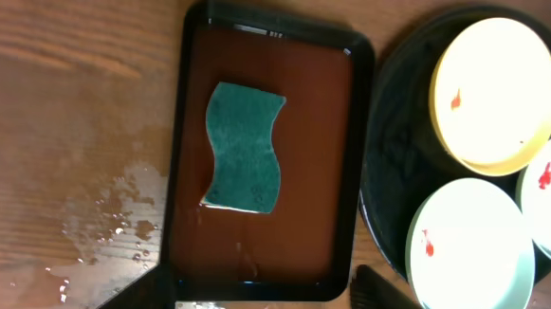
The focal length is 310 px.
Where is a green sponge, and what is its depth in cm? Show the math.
Position in the image: (243, 110)
Edge pixels: (239, 209), (246, 87)
Span in pixels = sqrt((246 - 239)**2 + (209 - 87)**2) = 122 px
True span ~ 11.4 cm
Depth = focal length * true span / span in pixels = 310 * 11.4 / 122 = 29.0 cm
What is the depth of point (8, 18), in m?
0.268
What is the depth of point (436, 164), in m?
0.371
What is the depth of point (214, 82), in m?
0.306
